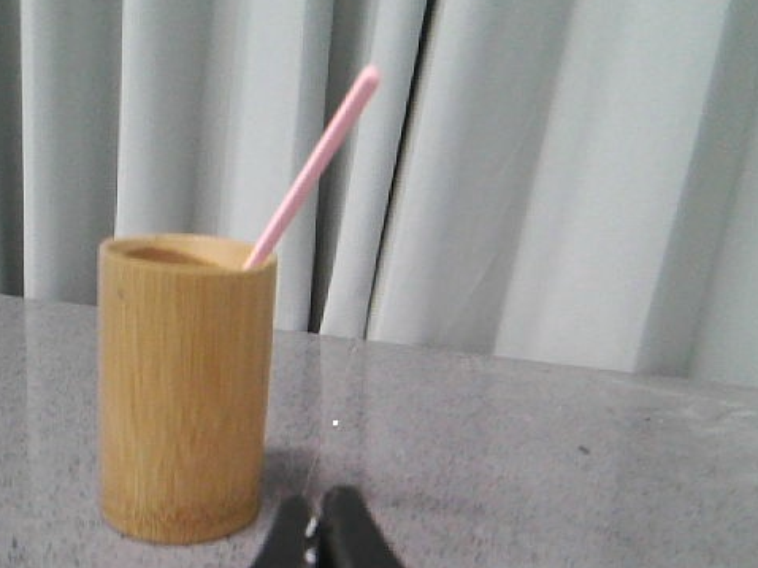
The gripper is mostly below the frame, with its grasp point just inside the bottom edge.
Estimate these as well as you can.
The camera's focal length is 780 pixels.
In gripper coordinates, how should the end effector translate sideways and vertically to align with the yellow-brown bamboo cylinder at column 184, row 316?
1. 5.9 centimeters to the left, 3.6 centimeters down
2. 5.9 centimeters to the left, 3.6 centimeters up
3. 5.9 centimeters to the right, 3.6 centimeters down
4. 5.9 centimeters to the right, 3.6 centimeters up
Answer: 1.
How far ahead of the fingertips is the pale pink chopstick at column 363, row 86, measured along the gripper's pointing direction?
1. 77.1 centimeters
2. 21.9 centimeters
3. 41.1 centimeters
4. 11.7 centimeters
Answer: 2.
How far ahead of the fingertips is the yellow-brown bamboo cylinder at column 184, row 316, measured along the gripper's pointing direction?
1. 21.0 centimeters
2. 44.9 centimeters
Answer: 1.
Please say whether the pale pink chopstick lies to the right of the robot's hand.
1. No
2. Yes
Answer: 2.
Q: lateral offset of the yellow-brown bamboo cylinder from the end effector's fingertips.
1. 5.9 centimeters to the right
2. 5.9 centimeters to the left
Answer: 2.
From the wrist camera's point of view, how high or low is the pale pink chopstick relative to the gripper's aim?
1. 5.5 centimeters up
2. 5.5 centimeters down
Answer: 1.
